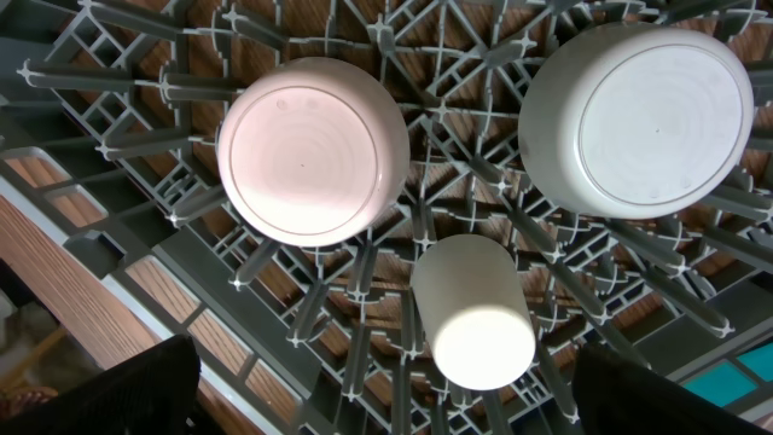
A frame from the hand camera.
Which way should you move, and how far in each direction, so you point directly at the white cup at [315, 149]? A rough figure will do.
To point right at the white cup at [315, 149], I need to shift 4 centimetres to the left and 1 centimetre up.
Robot self-check: advance 24 centimetres in gripper direction; still short of the white cup at [315, 149]? Reply YES or NO.
NO
